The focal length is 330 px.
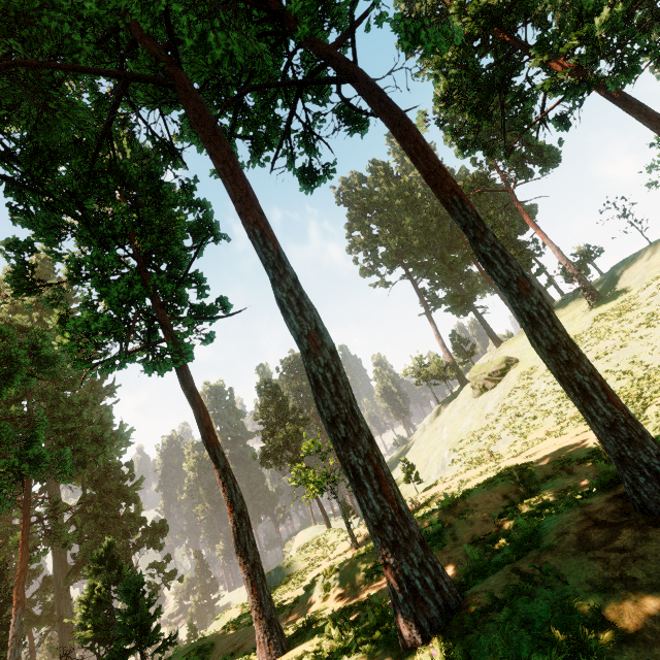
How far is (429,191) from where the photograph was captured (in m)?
64.6

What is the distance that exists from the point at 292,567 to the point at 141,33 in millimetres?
32385

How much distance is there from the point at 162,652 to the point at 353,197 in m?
68.0

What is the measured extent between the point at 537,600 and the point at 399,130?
8598mm

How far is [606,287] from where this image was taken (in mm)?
38719

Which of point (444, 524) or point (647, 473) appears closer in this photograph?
point (647, 473)

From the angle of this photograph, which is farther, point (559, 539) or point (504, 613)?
point (559, 539)

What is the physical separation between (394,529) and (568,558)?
260cm

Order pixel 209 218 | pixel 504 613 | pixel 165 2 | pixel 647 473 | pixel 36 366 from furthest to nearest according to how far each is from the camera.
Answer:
pixel 36 366 > pixel 209 218 > pixel 165 2 > pixel 647 473 > pixel 504 613

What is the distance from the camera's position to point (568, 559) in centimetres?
496

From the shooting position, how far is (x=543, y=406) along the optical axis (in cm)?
2667

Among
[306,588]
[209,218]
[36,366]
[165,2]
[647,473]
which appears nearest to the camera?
[647,473]

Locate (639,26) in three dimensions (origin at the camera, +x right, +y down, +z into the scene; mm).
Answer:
(21100, -20678, 22469)

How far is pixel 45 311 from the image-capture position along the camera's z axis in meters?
51.2

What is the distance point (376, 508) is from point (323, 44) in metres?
10.8

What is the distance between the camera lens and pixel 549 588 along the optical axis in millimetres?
4418

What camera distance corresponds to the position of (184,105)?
27.3 feet

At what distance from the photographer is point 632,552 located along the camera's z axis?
4.44 meters

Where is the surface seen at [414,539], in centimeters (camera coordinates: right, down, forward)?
(135, 338, 531)

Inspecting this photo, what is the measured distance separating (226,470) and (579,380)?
9.83 meters

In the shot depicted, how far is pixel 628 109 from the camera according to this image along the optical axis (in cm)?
1522

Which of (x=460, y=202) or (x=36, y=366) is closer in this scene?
(x=460, y=202)

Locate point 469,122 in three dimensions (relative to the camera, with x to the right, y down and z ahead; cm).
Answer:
(913, -1358, 2156)
